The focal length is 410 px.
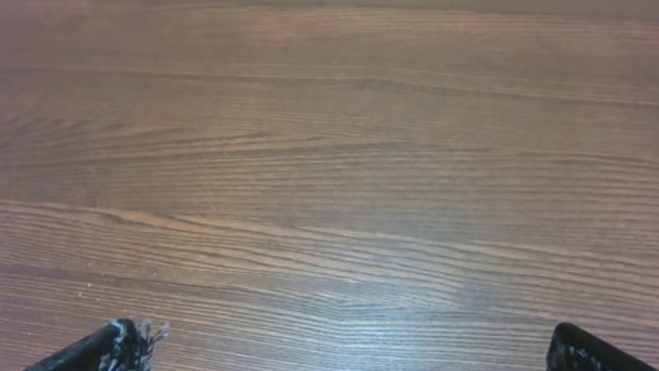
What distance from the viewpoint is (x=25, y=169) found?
49.8 centimetres

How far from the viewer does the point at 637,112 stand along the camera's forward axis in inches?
18.65

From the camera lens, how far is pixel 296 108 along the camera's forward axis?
0.518 metres

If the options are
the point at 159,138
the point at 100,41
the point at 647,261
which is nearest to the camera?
the point at 647,261

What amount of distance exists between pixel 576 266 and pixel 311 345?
0.266 m

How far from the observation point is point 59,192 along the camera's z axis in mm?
476

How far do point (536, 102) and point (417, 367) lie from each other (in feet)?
1.158

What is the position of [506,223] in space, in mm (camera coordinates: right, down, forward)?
(184, 40, 410)

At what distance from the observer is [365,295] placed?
384 millimetres

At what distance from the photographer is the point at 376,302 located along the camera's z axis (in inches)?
14.90

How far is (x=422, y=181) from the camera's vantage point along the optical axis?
17.55 inches

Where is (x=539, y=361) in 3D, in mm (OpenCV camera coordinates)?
(183, 153, 339)

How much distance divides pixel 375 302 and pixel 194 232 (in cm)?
20.2

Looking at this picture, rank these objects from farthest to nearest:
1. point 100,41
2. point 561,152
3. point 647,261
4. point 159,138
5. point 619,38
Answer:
point 100,41 → point 619,38 → point 159,138 → point 561,152 → point 647,261

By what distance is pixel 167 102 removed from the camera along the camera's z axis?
1.775 feet

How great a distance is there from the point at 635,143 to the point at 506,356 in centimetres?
30.2

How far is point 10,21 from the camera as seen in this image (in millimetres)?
660

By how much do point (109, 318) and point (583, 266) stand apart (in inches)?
18.03

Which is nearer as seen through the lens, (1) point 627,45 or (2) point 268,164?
(2) point 268,164

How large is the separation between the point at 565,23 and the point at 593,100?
0.152 metres

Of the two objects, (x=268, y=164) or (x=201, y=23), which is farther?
(x=201, y=23)

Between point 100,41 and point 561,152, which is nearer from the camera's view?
point 561,152

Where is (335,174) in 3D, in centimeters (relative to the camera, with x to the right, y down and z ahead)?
(0.7, -1.2, 45.9)
